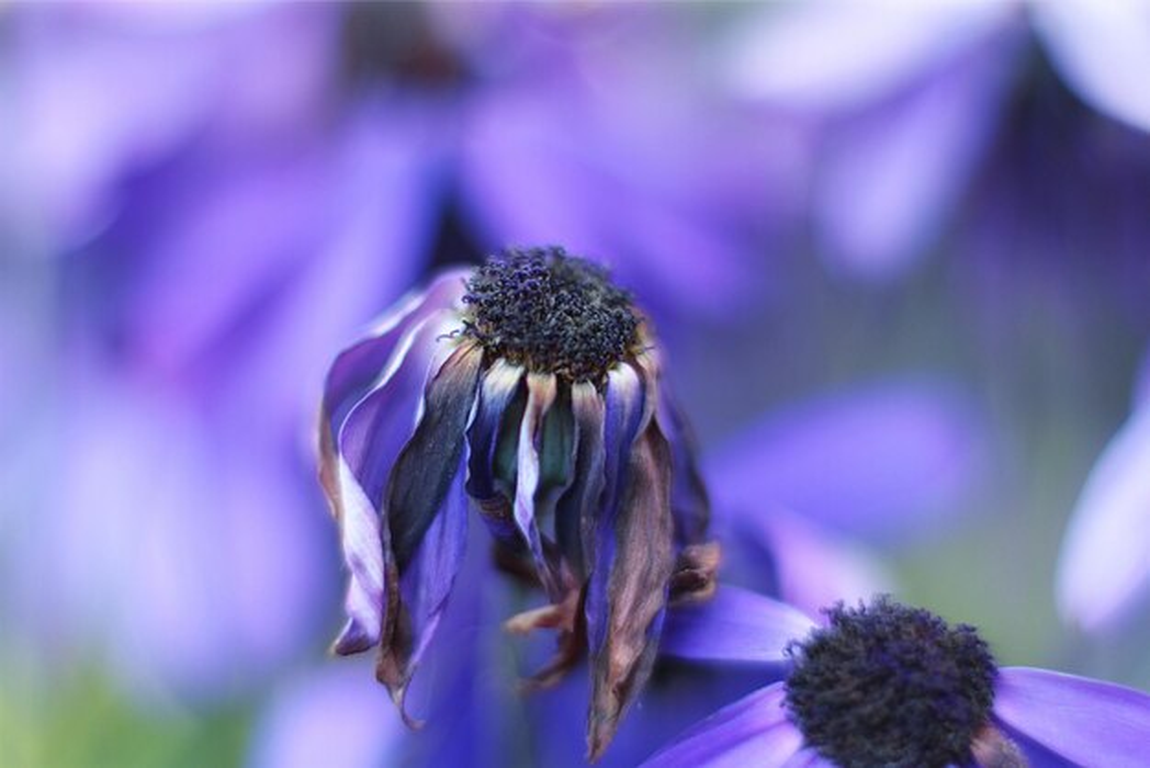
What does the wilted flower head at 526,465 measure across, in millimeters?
25 millimeters
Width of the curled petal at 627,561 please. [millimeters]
5 millimeters
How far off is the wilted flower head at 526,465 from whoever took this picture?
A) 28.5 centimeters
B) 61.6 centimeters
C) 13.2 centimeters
C
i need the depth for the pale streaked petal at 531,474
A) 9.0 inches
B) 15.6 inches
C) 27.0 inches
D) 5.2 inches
D
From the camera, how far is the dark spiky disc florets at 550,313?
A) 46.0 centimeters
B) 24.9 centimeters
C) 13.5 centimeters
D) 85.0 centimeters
C
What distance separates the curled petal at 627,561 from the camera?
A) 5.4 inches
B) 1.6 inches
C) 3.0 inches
A
